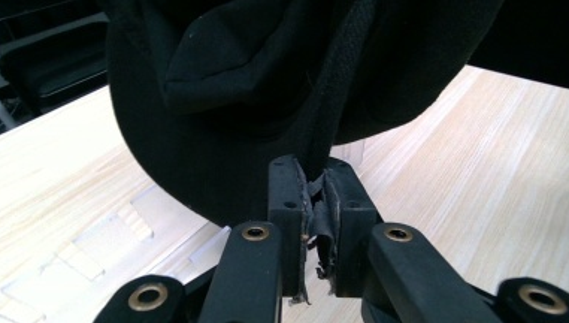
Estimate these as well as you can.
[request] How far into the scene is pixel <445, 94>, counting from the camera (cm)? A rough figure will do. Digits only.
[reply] 40
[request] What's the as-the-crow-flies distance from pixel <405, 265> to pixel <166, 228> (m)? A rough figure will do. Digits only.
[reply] 0.21
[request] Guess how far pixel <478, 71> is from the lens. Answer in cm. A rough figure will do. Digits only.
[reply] 43
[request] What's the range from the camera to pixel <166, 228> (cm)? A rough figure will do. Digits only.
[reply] 24
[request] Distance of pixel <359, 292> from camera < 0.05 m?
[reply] No
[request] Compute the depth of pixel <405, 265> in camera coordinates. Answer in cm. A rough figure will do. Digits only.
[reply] 6
